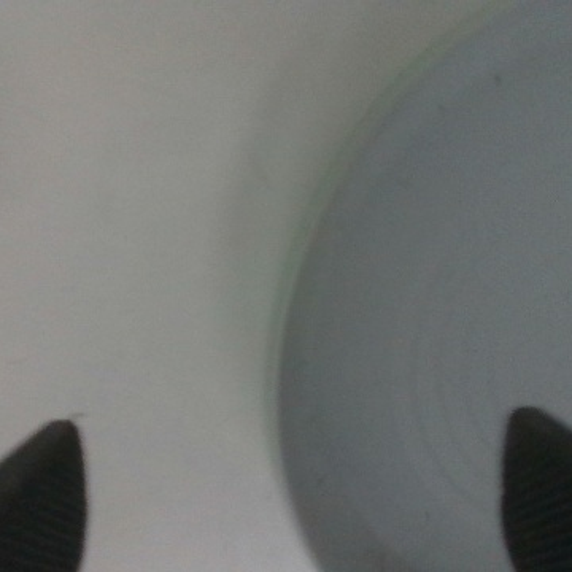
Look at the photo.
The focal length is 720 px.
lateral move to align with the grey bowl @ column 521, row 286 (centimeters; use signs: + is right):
6.1
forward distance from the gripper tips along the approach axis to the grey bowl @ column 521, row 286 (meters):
0.072
